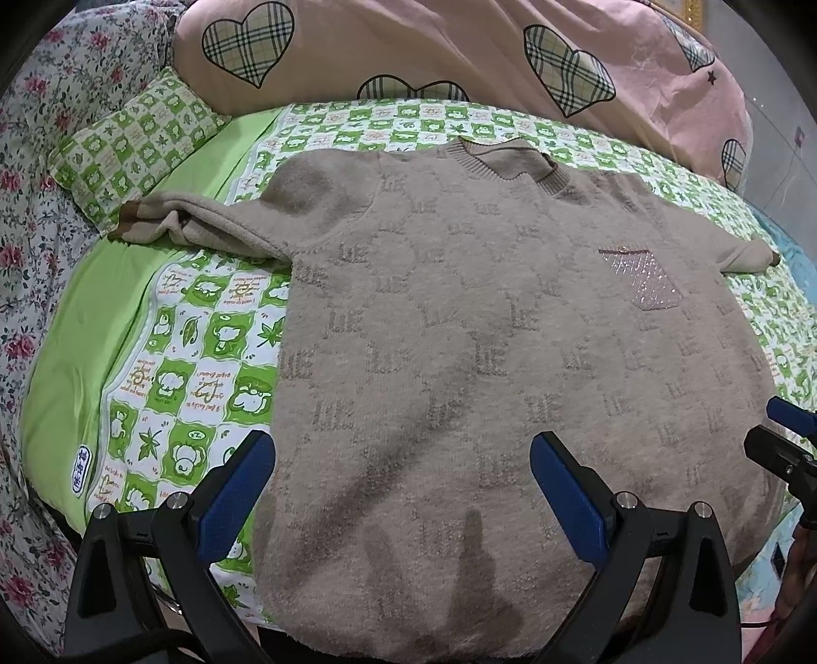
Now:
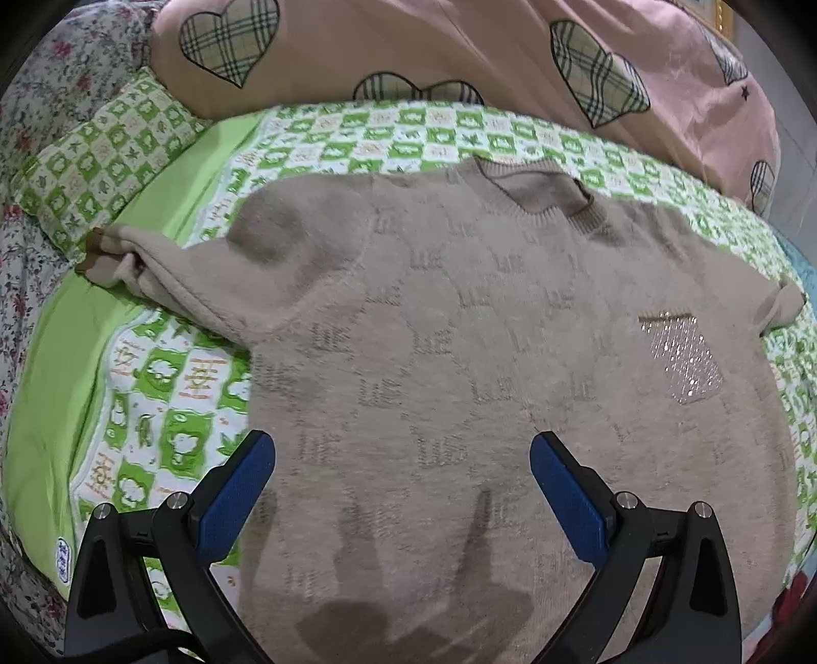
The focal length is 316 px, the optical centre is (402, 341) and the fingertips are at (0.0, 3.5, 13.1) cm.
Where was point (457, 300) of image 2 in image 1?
[447, 230]
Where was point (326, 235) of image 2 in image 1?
[347, 189]
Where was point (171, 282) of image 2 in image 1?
[222, 220]
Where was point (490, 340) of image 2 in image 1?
[473, 254]
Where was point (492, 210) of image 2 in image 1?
[474, 176]
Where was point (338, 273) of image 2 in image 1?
[356, 214]
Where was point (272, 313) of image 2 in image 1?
[305, 241]
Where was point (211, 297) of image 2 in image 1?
[257, 227]
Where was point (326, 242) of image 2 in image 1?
[347, 193]
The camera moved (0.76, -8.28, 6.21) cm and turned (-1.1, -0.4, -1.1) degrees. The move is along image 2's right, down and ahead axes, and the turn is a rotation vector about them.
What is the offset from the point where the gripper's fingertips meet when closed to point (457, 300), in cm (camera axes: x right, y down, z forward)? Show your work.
In image 1: (447, 230)
Lens distortion: too large to triangulate
Depth ≈ 22.8 cm
Right of the camera = (x − centre x) × depth ÷ focal length = (457 − 402) × 22.8 ÷ 316 = 4.0 cm
Down from the camera = (y − centre y) × depth ÷ focal length = (300 − 341) × 22.8 ÷ 316 = -3.0 cm
Offset = (right, down, depth) − fingertips = (4.0, -3.0, 22.8) − (0.0, 3.5, 13.1) = (4.0, -6.5, 9.7) cm
Would the fingertips close on that exact spot? no
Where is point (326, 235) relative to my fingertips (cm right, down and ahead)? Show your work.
In image 1: (347, 189)
Lens distortion: too large to triangulate
Depth ≈ 24.8 cm
Right of the camera ≈ -6.4 cm
Down from the camera ≈ -8.8 cm
Offset = (right, down, depth) − fingertips = (-6.4, -8.8, 24.8) − (0.0, 3.5, 13.1) = (-6.4, -12.3, 11.7) cm
Would the fingertips close on that exact spot? no
